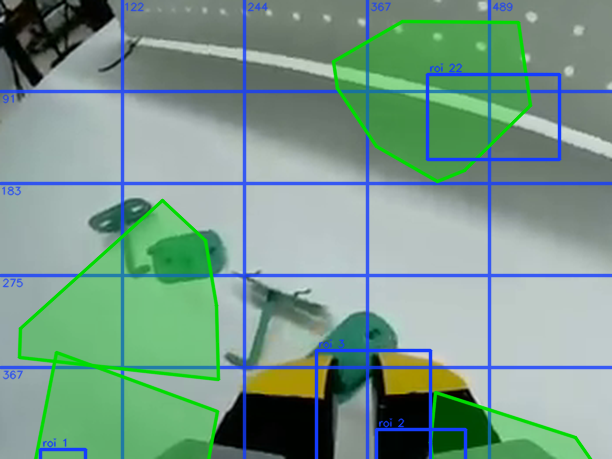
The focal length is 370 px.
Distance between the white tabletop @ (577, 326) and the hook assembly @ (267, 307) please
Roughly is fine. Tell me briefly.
It's about 14 cm.
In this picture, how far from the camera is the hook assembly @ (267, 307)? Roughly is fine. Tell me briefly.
About 17 cm from the camera.
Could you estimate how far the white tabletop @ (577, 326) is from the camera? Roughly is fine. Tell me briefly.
Around 13 cm.
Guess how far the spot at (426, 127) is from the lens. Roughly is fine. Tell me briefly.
21 cm or so.
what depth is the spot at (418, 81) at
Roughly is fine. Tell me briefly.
That's 22 cm.
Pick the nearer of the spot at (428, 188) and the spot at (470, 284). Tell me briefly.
The spot at (470, 284) is nearer.
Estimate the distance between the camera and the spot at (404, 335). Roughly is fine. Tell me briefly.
15 cm or so.
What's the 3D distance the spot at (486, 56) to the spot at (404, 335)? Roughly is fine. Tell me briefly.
Straight line: 15 cm.
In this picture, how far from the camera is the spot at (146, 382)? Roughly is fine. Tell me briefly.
Approximately 17 cm.
